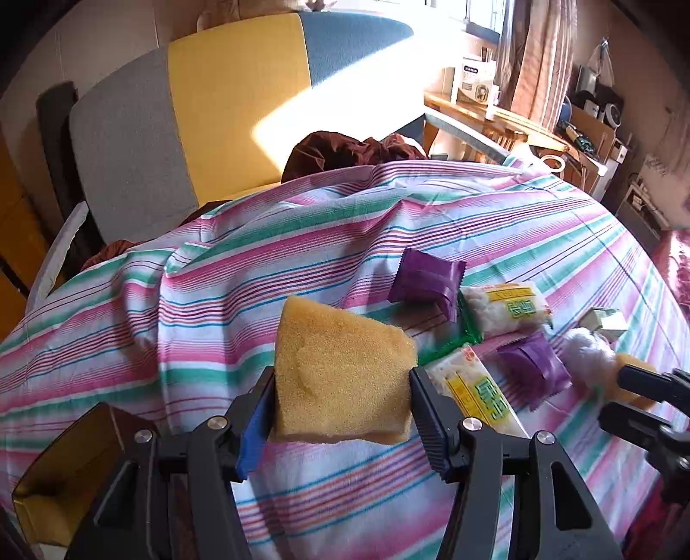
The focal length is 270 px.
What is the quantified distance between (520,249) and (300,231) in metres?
0.27

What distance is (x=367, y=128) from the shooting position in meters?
0.69

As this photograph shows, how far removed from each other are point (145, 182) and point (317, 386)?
808 mm

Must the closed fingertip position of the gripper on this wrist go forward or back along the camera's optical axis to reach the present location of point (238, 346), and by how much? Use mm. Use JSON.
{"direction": "forward", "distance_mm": 74}

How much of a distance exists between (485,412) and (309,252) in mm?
209

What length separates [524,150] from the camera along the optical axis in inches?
28.18

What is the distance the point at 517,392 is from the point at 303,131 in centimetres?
77.7

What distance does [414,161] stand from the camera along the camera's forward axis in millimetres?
317

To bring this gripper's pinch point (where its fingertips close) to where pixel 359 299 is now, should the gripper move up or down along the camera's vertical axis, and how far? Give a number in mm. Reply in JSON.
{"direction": "up", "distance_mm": 36}

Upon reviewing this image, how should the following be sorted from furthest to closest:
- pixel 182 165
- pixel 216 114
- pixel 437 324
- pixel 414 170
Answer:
pixel 182 165 > pixel 216 114 > pixel 414 170 > pixel 437 324

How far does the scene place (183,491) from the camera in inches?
4.24

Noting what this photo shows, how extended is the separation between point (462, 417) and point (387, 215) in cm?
23.2

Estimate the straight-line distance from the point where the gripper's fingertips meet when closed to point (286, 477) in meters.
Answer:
0.08

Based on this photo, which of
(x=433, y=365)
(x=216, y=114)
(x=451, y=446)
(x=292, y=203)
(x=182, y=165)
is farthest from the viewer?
(x=182, y=165)

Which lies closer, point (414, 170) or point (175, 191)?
point (414, 170)

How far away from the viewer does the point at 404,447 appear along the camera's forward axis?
156 mm

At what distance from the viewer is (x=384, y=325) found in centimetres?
12.8

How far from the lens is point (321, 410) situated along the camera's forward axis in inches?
3.67

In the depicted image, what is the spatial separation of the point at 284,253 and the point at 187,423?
0.579 feet

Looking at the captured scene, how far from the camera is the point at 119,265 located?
25.0 centimetres

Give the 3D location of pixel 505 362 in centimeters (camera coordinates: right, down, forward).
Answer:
(13.9, 5.3, 19.4)

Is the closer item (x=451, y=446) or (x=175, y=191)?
(x=451, y=446)

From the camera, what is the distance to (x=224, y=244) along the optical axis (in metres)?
0.24

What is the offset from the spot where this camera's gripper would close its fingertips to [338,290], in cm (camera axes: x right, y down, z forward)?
(-0.4, -4.4, 9.9)

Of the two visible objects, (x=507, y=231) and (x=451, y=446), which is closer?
(x=451, y=446)

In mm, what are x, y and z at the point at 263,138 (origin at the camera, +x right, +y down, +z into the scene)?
(-224, -457, 614)

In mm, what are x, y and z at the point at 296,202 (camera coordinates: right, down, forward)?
(-53, -112, 283)
